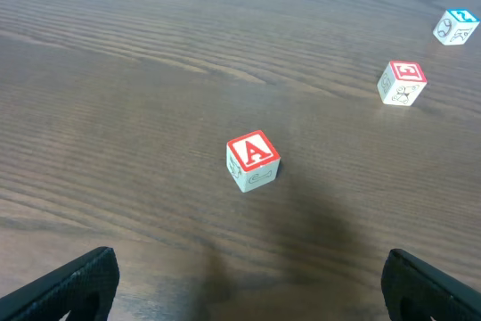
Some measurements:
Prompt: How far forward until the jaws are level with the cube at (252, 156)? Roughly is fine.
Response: about 12 cm

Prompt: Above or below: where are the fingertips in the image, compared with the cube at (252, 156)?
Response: below

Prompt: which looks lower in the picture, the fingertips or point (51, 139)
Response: the fingertips

